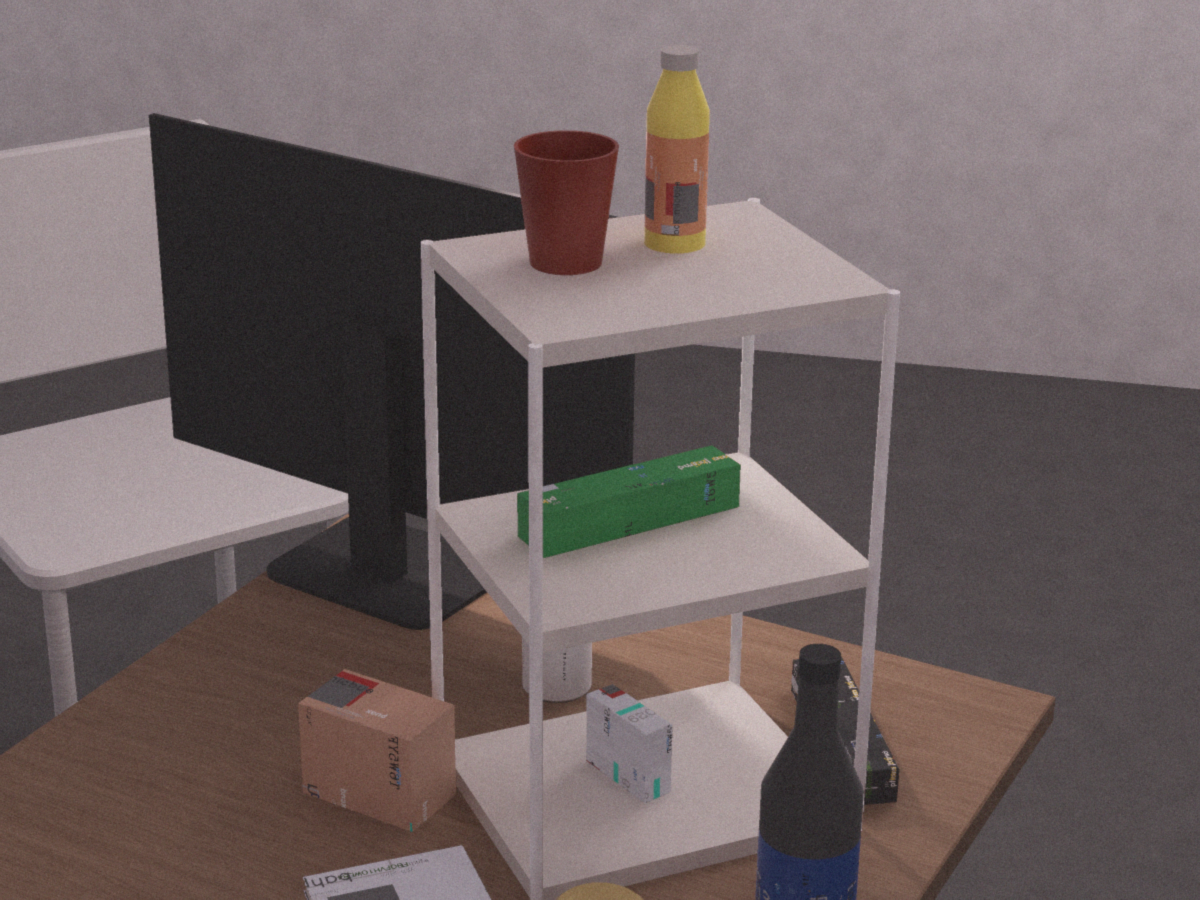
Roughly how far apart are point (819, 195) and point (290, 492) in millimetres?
1801

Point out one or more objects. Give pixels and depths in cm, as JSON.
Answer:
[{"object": "cup", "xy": [566, 198], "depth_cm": 171.4}]

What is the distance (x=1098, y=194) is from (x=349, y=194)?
238.9 cm

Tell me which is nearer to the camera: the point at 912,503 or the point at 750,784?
the point at 750,784

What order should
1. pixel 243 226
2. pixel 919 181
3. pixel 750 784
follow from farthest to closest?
pixel 919 181, pixel 243 226, pixel 750 784

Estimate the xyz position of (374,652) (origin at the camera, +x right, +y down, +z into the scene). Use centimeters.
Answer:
(-22.2, 19.9, 219.8)

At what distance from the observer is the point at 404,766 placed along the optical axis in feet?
6.22

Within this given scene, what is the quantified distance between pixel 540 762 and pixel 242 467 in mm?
1255

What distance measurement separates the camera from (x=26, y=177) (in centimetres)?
287.9

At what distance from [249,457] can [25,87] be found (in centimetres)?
247.9

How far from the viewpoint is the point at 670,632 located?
88.20 inches

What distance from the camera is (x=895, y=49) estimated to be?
13.819ft

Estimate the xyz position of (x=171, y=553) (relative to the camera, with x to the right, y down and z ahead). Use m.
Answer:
(-0.523, 0.126, 2.732)

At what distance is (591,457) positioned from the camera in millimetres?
2133

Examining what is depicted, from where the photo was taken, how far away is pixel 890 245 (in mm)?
4372

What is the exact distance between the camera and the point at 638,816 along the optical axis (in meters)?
1.91

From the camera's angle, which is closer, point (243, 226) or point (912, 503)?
point (243, 226)

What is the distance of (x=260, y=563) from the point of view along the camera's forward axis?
3663 mm
